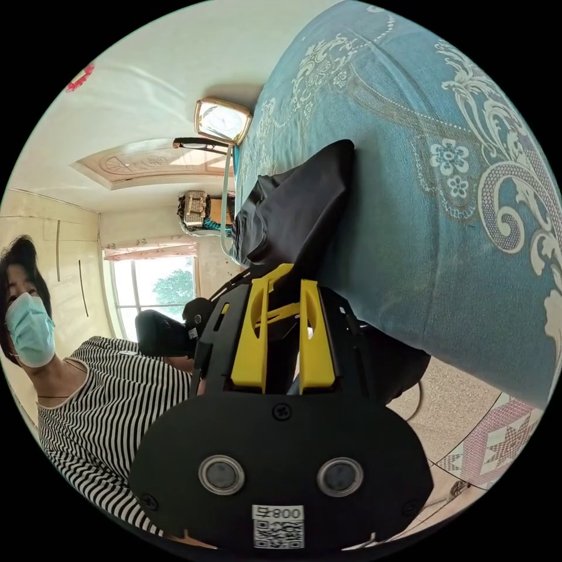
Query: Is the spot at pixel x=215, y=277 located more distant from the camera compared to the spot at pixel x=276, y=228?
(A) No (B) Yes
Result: B
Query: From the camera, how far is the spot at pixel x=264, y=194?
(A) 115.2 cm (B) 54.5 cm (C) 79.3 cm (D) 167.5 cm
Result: B
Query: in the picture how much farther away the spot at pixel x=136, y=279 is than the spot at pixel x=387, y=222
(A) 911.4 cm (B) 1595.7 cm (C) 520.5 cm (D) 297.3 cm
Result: D
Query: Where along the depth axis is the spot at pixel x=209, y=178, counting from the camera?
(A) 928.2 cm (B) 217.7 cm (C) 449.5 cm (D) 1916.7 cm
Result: B
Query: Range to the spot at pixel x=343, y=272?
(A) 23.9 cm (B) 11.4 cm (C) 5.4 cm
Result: A
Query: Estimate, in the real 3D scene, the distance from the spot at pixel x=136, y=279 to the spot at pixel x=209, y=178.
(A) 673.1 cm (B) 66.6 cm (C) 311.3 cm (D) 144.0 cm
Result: C
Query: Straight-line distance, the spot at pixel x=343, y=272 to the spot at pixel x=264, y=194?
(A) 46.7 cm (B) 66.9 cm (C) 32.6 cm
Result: A
